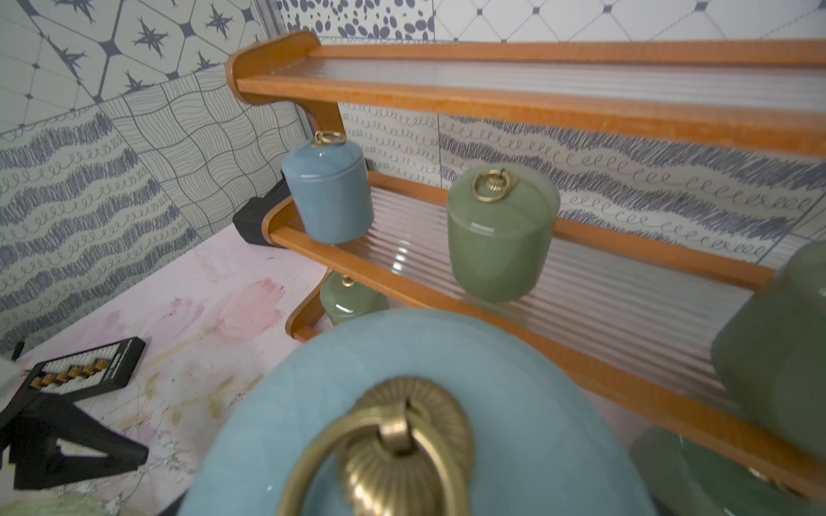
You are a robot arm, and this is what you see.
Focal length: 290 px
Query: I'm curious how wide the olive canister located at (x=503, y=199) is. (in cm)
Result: around 6.9 cm
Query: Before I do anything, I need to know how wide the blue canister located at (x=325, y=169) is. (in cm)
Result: around 7.2 cm
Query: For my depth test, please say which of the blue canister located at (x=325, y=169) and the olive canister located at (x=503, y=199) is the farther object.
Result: the blue canister
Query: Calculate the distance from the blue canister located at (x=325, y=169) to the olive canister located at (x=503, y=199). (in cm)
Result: around 15.0 cm
